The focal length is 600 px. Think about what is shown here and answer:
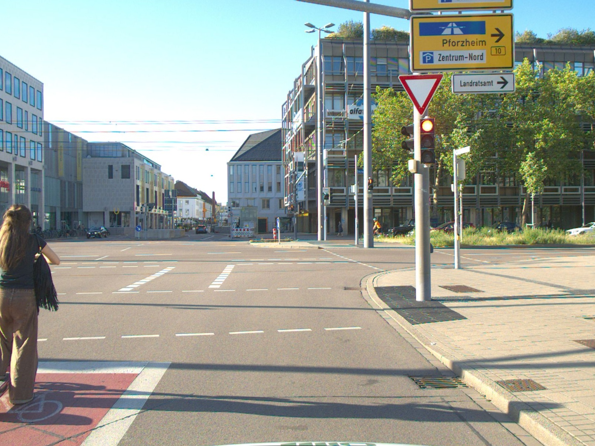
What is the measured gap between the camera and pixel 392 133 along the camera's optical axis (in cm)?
5856

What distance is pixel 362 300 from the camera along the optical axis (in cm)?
1146

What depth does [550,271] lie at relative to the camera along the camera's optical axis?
1652cm

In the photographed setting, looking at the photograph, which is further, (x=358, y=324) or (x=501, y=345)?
(x=358, y=324)

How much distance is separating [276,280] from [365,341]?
287 inches

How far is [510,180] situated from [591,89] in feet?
50.4

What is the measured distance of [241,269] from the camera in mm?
18342

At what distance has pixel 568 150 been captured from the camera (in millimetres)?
59001

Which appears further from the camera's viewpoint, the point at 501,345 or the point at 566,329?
the point at 566,329

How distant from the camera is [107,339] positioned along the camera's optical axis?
753 centimetres

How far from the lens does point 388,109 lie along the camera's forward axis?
56.4 meters

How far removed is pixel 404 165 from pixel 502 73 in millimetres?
56395

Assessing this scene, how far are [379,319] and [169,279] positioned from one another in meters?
7.58

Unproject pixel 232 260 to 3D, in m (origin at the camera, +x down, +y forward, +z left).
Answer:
(1.32, 21.97, 2.39)

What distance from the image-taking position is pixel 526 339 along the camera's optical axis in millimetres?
7429

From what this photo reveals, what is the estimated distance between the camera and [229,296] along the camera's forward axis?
11765 mm

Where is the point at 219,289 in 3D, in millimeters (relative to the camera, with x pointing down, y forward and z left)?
(1377, 13108, 1707)

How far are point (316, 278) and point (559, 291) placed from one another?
5.87 metres

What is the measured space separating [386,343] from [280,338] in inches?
54.6

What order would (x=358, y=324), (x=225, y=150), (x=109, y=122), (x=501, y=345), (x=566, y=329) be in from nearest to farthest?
(x=501, y=345)
(x=566, y=329)
(x=358, y=324)
(x=109, y=122)
(x=225, y=150)

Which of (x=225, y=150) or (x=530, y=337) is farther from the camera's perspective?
(x=225, y=150)

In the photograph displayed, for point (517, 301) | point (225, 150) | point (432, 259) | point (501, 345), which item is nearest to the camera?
point (501, 345)

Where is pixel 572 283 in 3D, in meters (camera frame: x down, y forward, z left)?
(1.29, 13.35, -6.11)
